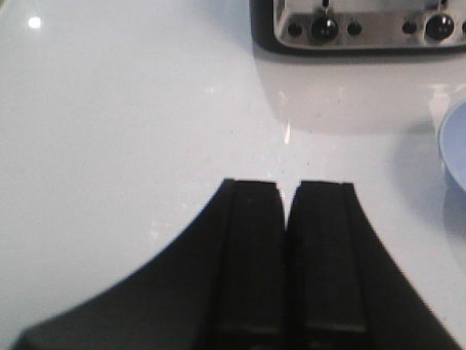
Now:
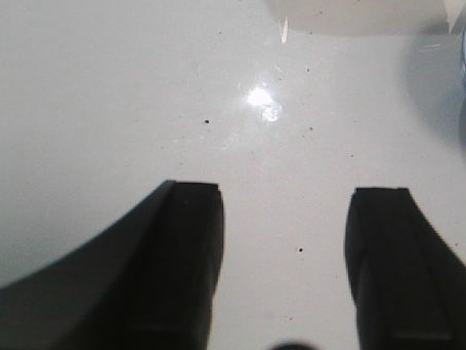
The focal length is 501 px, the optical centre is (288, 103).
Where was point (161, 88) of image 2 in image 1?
[179, 180]
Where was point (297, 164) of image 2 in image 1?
hidden
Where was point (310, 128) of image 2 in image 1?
hidden
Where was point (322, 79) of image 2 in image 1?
[320, 172]
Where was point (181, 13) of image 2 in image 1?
[199, 117]
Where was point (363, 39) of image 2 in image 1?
[355, 138]
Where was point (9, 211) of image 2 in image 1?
[38, 290]
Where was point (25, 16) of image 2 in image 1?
[64, 120]
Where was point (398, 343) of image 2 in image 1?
on the gripper
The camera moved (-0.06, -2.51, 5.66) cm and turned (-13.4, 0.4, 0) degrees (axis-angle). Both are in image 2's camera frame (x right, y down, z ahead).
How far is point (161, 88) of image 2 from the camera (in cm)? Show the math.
Same point in image 1: (179, 180)
Lens distortion: small
Corrected for the turn = (179, 180) rotated by (13.4, -0.4, 0) degrees = (176, 62)
Parallax in y = 62 - 88 = -26 px
Pixels from centre = 62 - 103 = -41 px
Depth = (focal length * move down - pixels from centre * move ahead) / parallax = (501 * (-2.51) - (-41) * 5.66) / (-26) = (-1257.51 - (-232.06)) / (-26) = -1025.45 / (-26) = 39.4 cm
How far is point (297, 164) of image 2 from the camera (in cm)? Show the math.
Same point in image 1: hidden, so can't triangulate
Depth by eye: about 35.6 cm
